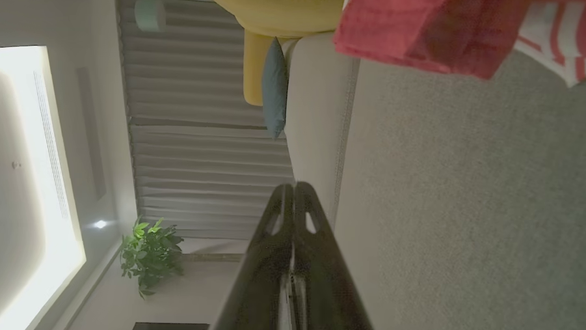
Now determine: the spot at pixel <420, 125> or the spot at pixel <155, 56>, which is farther from the camera? Probably the spot at pixel <155, 56>.
Is the plant at <150, 255> less than 7 ft away from where the picture was taken? No
Going by depth from the camera, is the spot at pixel <538, 14> the nearer one relative to the spot at pixel <120, 270>? Yes
